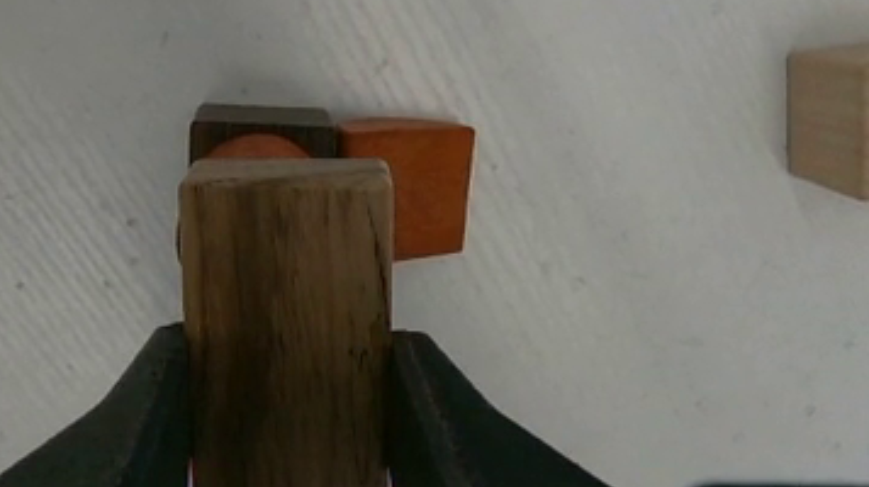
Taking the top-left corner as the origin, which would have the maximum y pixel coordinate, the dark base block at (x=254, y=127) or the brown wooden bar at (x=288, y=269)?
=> the brown wooden bar
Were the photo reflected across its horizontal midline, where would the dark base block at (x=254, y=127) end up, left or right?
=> left
